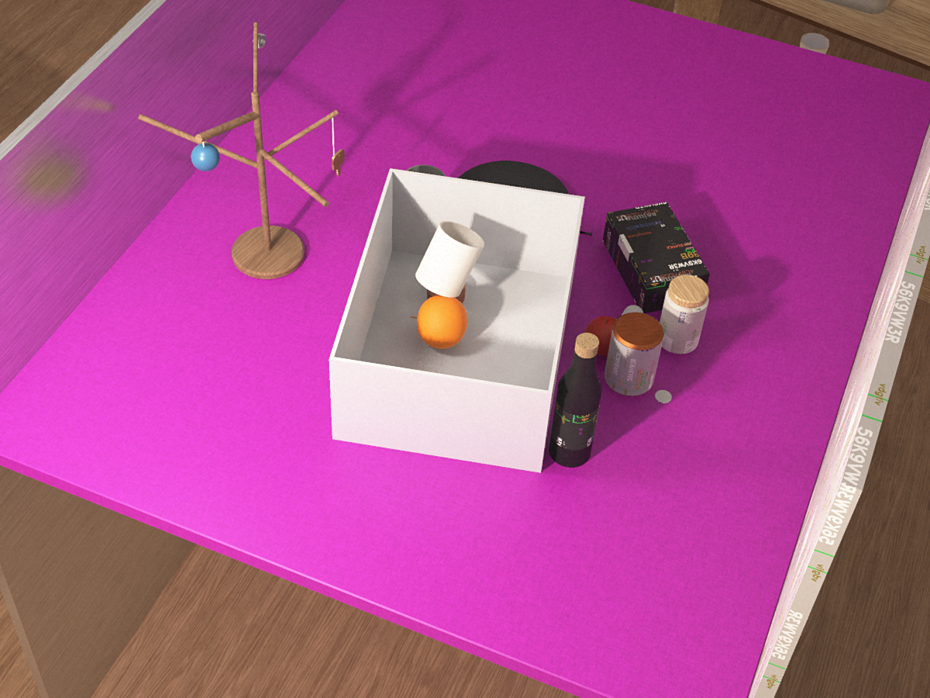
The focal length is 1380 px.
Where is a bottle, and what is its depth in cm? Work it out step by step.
Pixel: (576, 406)
Edges: (556, 396), (599, 403)
Apparent span = sqrt((599 - 556)^2 + (403 - 396)^2) = 44 px
Actual span: about 5.8 cm
Depth = focal length * actual span / apparent span = 1380 * 5.8 / 44 = 181.9 cm
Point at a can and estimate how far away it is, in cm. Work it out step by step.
Pixel: (633, 354)
Edges: (626, 394), (641, 313)
Apparent span = sqrt((641 - 626)^2 + (394 - 313)^2) = 82 px
Actual span: about 12.4 cm
Depth = focal length * actual span / apparent span = 1380 * 12.4 / 82 = 208.7 cm
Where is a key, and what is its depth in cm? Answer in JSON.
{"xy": [338, 160], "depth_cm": 213.4}
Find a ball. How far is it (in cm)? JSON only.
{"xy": [205, 157], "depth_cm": 192.0}
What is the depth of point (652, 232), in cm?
219.9
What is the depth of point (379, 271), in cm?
213.1
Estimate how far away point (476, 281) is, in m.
2.193
